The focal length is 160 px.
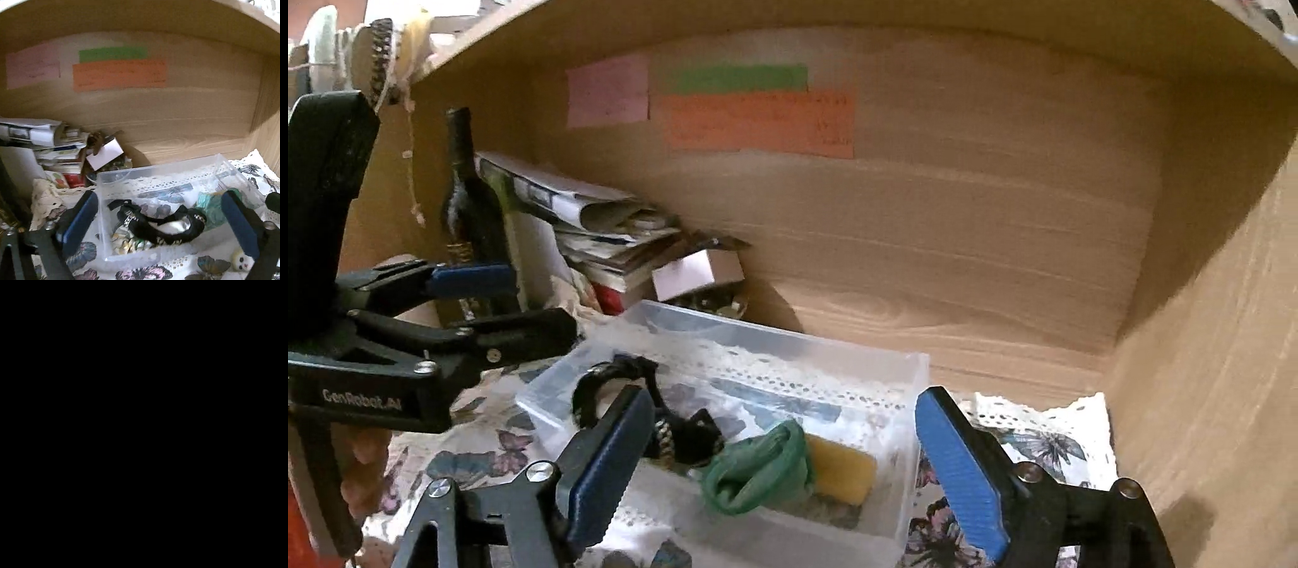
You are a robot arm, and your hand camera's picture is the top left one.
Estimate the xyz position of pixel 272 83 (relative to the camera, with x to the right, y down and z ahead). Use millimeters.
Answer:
(375, -174, 325)

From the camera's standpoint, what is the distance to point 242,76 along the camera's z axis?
35.8cm

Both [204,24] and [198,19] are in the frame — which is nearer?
[198,19]

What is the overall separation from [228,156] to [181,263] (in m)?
0.41

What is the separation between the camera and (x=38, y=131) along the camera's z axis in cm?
20.5

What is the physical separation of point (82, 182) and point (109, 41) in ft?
0.93

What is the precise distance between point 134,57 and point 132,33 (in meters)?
0.05

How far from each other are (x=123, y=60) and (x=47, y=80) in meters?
0.17

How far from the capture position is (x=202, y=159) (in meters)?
0.30

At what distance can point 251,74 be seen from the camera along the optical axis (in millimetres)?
357

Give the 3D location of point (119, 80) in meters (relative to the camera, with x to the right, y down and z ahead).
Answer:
(-0.046, -0.125, 0.322)

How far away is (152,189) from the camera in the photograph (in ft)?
1.06

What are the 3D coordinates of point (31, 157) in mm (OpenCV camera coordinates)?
(-180, 26, 216)

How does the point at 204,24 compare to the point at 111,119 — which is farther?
the point at 111,119

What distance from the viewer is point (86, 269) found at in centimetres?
16.9

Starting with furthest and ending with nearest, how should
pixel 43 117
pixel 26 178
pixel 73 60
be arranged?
pixel 43 117 → pixel 73 60 → pixel 26 178

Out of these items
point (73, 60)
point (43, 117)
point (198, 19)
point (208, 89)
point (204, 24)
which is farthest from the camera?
point (208, 89)

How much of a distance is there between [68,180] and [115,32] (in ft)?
0.99

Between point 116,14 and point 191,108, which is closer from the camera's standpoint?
point 116,14

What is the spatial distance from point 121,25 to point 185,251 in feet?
1.24

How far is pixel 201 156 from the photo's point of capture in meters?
0.46

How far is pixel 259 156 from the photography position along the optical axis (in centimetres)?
37.4

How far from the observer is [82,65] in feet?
0.95
